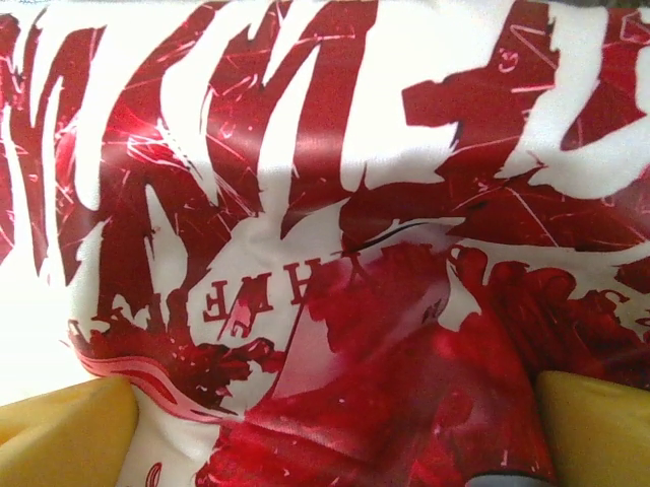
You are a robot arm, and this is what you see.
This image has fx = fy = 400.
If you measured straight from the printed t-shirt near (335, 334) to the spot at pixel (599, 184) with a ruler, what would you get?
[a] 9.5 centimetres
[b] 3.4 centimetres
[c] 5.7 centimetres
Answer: [c] 5.7 centimetres
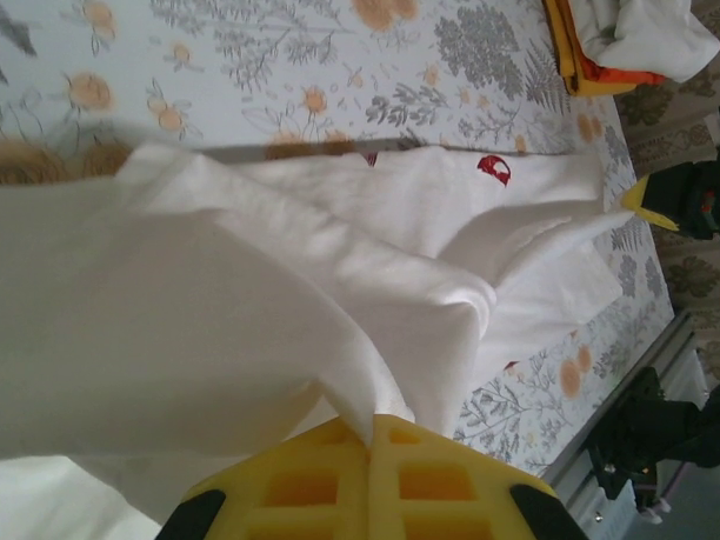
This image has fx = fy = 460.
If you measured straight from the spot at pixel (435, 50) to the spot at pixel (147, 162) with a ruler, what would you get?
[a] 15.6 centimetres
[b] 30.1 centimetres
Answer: [b] 30.1 centimetres
